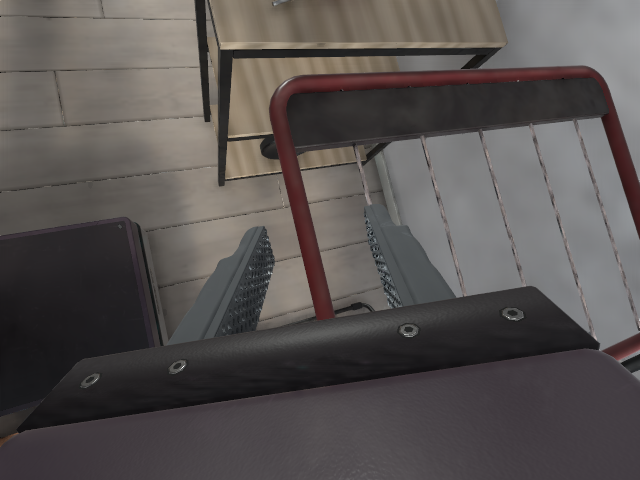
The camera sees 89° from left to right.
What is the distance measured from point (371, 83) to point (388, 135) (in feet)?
0.17

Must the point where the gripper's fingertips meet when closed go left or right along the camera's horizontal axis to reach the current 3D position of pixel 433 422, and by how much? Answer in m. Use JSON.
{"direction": "right", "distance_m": 0.018}

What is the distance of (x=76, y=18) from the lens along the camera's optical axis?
1082mm

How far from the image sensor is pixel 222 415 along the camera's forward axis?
56 millimetres

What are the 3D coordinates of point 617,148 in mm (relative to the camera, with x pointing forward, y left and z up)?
(408, -374, 115)

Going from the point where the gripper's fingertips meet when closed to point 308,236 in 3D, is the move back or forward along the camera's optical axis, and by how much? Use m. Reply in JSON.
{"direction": "forward", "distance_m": 0.078}

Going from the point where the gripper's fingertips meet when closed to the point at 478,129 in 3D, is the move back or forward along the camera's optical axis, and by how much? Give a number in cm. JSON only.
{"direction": "forward", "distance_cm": 15.9}

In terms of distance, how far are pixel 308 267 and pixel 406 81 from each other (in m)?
0.21

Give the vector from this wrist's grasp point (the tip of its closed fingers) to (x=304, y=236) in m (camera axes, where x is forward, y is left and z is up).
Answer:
(0.078, 0.011, 0.000)

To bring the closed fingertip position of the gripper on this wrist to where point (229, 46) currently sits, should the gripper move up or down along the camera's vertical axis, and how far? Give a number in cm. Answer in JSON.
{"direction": "up", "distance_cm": 28.8}

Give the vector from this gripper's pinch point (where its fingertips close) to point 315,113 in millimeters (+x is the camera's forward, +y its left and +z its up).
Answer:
(100, 3, 108)

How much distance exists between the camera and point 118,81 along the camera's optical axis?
3.583 feet

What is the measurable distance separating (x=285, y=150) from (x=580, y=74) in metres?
0.40

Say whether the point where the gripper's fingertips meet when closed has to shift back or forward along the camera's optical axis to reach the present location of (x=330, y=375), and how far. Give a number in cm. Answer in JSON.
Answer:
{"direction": "back", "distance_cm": 12.5}

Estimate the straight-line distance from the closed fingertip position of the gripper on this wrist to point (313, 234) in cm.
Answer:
8.1

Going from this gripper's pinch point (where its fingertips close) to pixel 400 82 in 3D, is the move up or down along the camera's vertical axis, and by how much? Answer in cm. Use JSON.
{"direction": "up", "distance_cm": 15.1}

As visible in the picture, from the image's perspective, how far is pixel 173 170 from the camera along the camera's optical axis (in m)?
1.10

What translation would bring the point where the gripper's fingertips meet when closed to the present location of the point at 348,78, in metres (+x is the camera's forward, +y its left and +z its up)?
(0.112, -0.027, 0.145)

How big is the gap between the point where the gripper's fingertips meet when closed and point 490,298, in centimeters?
12.2

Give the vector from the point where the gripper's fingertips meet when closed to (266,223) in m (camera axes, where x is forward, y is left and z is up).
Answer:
(0.986, 0.192, 0.057)
